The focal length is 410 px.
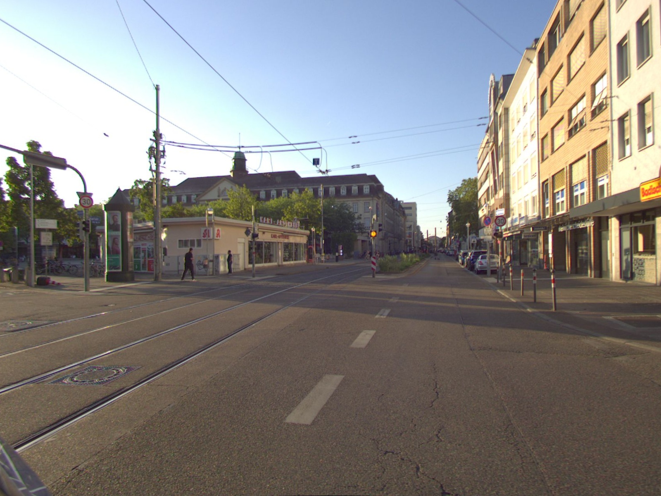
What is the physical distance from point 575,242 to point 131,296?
23.6 meters

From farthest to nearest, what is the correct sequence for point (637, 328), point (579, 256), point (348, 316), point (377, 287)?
point (579, 256) > point (377, 287) > point (348, 316) > point (637, 328)

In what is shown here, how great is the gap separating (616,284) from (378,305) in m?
11.4

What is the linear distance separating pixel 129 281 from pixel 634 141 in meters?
25.5

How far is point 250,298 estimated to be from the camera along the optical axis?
578 inches

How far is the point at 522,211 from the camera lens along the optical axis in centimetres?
3739

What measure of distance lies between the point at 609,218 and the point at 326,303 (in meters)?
13.6

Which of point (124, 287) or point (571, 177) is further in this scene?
point (571, 177)

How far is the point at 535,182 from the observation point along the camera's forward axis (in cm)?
3227

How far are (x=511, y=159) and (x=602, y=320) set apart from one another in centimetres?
3738

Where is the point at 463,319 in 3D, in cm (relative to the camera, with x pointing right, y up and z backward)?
(312, -163, -965)

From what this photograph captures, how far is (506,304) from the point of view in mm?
12455

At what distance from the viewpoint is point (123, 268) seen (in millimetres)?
23934

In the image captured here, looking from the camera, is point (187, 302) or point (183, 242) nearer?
point (187, 302)

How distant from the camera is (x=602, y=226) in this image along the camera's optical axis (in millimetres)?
20222

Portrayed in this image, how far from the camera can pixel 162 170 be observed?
2379cm

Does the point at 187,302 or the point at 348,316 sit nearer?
the point at 348,316

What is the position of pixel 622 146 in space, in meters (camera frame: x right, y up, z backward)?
(12.21, 4.14, -17.18)

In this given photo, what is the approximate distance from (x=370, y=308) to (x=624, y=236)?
12677 millimetres

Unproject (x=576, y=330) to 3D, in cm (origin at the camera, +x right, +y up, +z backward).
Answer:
(482, -158, -807)

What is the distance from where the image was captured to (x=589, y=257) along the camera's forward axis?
68.7ft

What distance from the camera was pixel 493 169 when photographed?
170 feet

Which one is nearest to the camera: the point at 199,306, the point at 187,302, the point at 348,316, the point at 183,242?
the point at 348,316
